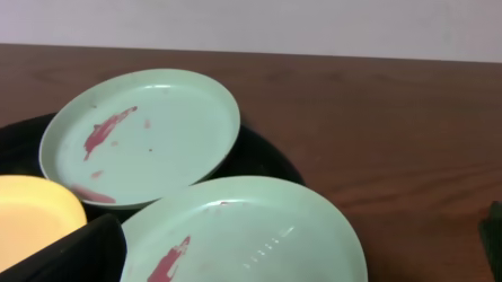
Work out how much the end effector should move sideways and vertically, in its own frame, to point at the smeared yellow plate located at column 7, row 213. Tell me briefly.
It's 22.7 centimetres left and 12.6 centimetres down.

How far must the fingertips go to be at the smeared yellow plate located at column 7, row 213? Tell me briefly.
It measures 30.0 centimetres.

